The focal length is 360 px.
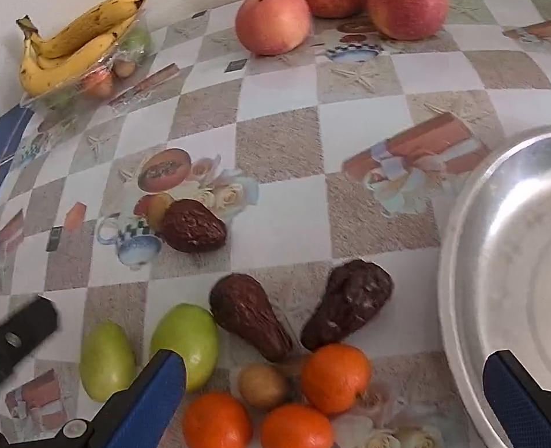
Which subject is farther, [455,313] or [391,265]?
[391,265]

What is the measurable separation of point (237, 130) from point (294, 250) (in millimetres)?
113

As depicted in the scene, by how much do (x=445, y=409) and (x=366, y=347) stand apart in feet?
0.178

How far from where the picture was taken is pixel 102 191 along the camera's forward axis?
0.958ft

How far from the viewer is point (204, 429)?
0.150 meters

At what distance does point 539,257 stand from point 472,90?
0.136 metres

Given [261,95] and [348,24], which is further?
[348,24]

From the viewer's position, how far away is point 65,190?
31.3cm

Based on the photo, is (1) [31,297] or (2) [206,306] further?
(1) [31,297]

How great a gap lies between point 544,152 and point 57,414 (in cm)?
39.1

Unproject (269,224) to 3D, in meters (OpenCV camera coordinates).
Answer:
(-0.004, 0.001, 0.228)

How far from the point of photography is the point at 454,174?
204 mm

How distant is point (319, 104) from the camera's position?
0.839ft

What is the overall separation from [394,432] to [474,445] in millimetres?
44

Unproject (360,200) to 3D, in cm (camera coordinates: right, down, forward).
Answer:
(5.2, -1.5, 21.6)

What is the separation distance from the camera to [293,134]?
0.822ft

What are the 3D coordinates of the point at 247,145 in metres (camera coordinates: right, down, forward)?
(-0.021, -0.058, 0.260)

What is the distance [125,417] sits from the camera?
0.073 meters

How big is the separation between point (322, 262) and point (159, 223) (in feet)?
0.379

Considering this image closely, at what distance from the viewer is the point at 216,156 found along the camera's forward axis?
0.266m

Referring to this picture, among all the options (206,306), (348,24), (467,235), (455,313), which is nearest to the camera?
(455,313)

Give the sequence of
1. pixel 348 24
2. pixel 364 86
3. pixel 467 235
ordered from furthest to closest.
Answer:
pixel 348 24 → pixel 364 86 → pixel 467 235

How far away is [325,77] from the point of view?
270 millimetres
